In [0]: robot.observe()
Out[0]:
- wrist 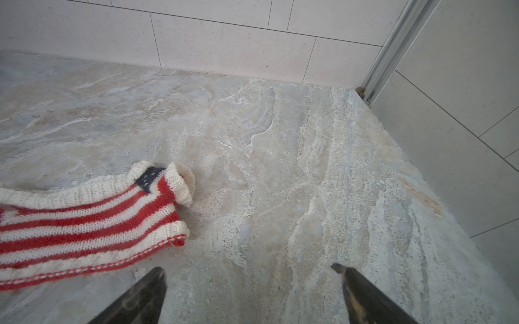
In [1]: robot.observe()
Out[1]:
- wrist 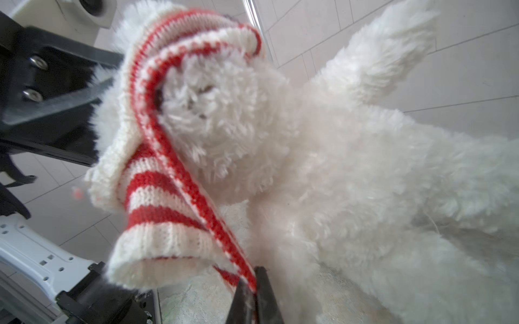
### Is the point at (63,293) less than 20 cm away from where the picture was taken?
No.

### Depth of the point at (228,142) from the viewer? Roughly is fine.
About 7 cm.

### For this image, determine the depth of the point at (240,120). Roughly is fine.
About 7 cm.

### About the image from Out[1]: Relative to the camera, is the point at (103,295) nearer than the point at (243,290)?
No.

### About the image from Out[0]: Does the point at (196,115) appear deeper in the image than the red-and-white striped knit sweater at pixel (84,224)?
Yes.

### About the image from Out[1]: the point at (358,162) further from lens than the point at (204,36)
Yes.

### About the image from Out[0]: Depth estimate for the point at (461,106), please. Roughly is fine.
About 27 cm.

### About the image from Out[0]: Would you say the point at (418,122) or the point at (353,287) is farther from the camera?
The point at (418,122).

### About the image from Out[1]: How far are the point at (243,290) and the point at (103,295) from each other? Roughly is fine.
About 35 cm.

